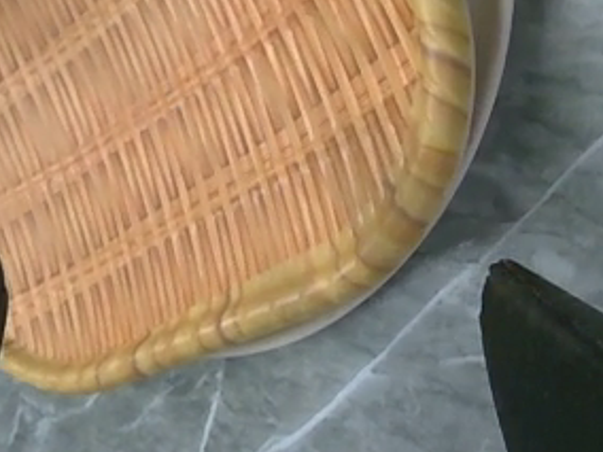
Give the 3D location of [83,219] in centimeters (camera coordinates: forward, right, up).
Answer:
(24.4, -6.4, 0.2)

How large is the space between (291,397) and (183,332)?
46 millimetres

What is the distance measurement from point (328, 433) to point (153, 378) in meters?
0.064

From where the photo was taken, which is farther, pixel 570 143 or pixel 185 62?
pixel 185 62

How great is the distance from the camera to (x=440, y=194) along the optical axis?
17.4cm

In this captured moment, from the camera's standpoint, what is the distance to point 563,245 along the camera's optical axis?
19.6cm

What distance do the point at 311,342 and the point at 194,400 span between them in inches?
1.95

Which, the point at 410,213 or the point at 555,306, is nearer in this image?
the point at 555,306

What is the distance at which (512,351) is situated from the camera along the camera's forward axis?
0.132m

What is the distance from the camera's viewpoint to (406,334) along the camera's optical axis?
22.2 centimetres

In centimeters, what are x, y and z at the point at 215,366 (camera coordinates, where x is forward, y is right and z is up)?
(25.8, -2.6, -4.3)

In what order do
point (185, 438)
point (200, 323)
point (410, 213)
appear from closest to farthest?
point (410, 213)
point (200, 323)
point (185, 438)

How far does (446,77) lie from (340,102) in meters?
0.031

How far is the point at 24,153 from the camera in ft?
0.831

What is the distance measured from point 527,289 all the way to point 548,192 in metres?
0.076

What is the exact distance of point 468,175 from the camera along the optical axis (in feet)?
0.673

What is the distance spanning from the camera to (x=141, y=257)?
0.758 feet

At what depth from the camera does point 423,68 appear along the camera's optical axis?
0.168 metres

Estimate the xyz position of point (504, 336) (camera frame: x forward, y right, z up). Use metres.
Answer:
(0.136, 0.032, -0.017)

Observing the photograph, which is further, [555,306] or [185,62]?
[185,62]

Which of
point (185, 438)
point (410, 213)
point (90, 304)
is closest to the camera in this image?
point (410, 213)

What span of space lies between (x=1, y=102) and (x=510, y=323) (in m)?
0.185

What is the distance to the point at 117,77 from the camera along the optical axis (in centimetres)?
23.3
